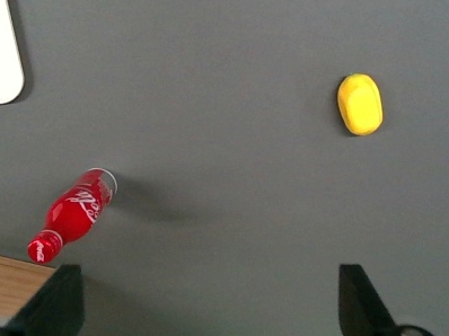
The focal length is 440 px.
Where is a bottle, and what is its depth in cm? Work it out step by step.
Pixel: (77, 211)
Edge pixels: (55, 201), (86, 231)
Apparent size = √((86 - 55)² + (231 - 201)²) = 43 px
True size ≈ 5.1 cm
Depth = focal length × true size / apparent size = 440 × 5.1 / 43 = 52.2 cm
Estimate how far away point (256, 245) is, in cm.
62.9
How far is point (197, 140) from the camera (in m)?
0.59
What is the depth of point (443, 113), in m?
0.59
